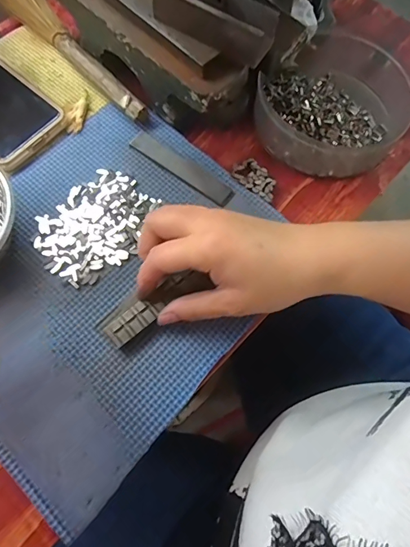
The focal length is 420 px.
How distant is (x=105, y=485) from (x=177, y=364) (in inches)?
3.57

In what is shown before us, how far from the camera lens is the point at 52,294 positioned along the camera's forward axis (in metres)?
0.316

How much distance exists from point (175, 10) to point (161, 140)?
0.342 feet

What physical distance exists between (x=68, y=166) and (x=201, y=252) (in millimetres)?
170

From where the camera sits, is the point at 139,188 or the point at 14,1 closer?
the point at 139,188

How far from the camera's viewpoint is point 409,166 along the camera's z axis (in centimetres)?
127.5

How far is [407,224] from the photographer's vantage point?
30.2cm

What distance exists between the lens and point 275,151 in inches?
14.90

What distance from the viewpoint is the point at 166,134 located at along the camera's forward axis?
14.77 inches

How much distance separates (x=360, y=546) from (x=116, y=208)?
10.62 inches

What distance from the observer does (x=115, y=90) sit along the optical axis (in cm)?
36.7

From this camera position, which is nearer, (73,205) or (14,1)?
(73,205)

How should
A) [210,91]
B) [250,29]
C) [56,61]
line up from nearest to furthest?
[250,29], [210,91], [56,61]

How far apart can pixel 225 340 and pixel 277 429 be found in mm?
108

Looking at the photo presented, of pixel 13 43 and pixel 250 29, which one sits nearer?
pixel 250 29

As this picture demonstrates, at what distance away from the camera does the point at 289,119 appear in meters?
0.390

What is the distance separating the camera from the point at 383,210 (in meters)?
1.300

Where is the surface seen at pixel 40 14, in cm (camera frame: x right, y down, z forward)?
(-16.1, -25.3, 40.0)

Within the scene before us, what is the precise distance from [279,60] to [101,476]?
34.0cm

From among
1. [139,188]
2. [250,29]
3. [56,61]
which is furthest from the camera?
[56,61]

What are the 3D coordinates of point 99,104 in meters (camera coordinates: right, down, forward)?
(-0.099, -0.158, 0.384)

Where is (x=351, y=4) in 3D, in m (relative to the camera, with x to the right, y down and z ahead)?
(0.164, -0.300, 0.460)

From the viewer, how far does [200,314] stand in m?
0.293
